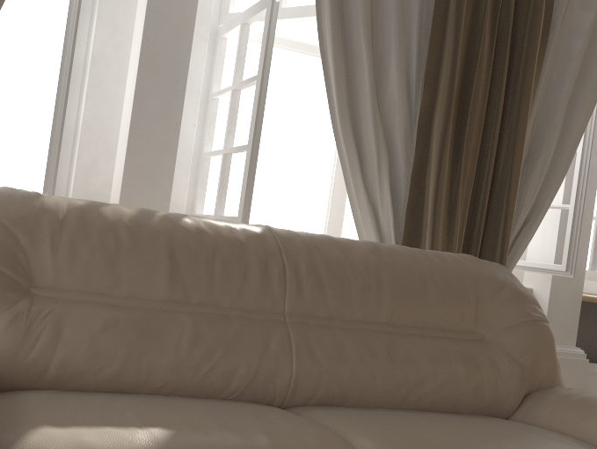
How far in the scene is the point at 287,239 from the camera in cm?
218

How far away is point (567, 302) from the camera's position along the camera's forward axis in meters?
3.87

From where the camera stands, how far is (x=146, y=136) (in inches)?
118

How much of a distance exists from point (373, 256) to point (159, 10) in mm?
1414

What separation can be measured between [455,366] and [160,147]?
148 cm

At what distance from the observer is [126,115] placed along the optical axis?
308 centimetres

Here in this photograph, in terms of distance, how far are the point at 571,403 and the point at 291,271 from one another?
2.72ft

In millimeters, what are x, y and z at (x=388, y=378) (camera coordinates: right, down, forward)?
(234, 402, 2053)

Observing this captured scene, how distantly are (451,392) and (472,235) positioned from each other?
1.13 meters

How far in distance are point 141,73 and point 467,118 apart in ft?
4.16

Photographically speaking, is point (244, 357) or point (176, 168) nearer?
point (244, 357)

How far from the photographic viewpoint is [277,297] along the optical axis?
2031 mm

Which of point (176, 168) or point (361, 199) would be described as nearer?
point (361, 199)

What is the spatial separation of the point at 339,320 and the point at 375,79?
127cm

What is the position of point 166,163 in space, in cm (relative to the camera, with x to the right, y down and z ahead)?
(-52, -24, 304)

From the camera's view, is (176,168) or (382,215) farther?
(176,168)

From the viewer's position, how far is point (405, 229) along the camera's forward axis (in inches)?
118

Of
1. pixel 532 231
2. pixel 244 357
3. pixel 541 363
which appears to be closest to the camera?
pixel 244 357

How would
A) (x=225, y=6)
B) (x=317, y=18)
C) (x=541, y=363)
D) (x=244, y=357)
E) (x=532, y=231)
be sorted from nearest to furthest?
(x=244, y=357), (x=541, y=363), (x=317, y=18), (x=532, y=231), (x=225, y=6)

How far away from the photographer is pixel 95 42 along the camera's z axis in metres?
3.28

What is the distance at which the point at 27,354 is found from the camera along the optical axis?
1686 mm

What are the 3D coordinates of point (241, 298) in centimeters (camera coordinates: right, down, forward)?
(-15, 19, 199)

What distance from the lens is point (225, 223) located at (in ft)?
7.07
